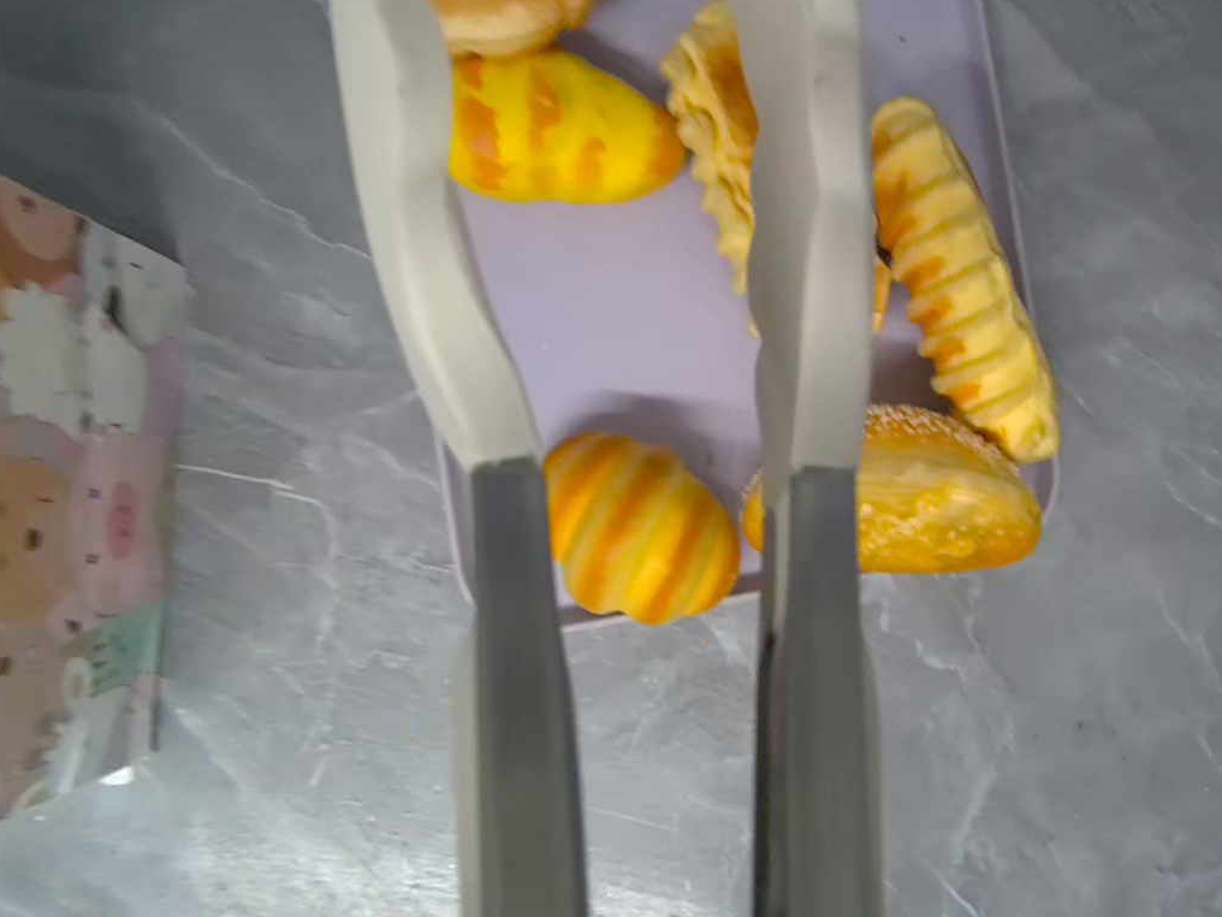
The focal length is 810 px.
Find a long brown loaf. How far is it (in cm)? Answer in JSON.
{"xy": [938, 238], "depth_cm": 31.0}
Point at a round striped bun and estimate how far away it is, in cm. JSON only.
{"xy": [641, 530], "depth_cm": 31.0}
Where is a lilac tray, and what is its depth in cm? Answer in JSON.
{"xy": [610, 284], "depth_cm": 36.8}
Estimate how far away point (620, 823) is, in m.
0.361
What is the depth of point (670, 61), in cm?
32.9
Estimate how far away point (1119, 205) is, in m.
0.376
